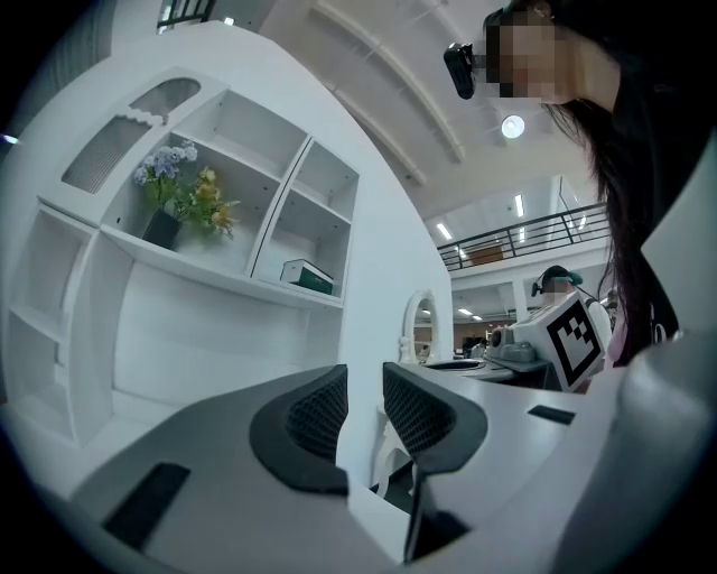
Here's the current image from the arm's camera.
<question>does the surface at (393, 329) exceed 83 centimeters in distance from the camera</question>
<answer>yes</answer>
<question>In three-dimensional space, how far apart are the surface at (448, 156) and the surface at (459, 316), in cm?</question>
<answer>Around 616.2 centimeters, point to point.</answer>
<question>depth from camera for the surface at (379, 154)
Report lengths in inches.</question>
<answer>It's 58.3 inches away.</answer>
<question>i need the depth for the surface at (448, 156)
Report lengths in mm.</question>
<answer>That's 4409 millimeters.</answer>
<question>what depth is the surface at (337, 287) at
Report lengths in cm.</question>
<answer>Somewhere near 56.7 centimeters.</answer>
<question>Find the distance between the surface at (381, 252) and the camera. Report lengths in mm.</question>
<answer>The depth is 1154 millimeters.</answer>
